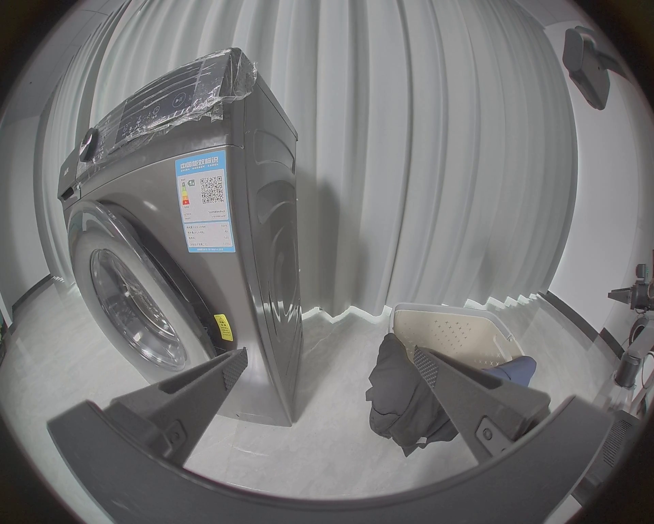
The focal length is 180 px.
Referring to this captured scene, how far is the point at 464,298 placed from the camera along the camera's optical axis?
90.7cm

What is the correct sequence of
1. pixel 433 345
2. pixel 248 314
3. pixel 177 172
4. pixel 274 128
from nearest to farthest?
pixel 177 172 → pixel 248 314 → pixel 274 128 → pixel 433 345

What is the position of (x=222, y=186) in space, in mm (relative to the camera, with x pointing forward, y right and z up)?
(156, -105, 75)

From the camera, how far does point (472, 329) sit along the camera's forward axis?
0.474 m

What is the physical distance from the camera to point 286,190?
0.385 metres

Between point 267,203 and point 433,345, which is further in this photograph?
point 433,345

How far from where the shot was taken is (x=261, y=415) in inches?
15.17

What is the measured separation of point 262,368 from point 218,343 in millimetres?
89

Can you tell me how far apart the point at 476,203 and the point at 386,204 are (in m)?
0.538

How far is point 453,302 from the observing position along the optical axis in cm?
95.4

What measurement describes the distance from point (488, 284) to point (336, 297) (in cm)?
101.6

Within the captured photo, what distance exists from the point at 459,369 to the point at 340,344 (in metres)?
0.799

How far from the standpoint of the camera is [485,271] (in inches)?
35.17

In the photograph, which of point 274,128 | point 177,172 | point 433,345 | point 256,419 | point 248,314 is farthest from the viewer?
point 433,345

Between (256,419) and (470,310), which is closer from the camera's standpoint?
(256,419)

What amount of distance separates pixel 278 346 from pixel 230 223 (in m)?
0.265

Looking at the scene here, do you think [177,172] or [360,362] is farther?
[360,362]

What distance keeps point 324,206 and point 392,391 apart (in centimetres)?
67.7

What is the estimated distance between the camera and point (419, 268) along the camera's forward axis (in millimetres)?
805

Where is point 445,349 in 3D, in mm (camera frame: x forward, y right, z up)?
(532, 438, -324)

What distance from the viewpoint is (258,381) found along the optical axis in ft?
0.969

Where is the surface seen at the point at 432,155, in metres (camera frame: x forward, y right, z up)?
(0.609, 0.447, 0.443)

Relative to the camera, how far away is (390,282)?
0.932m
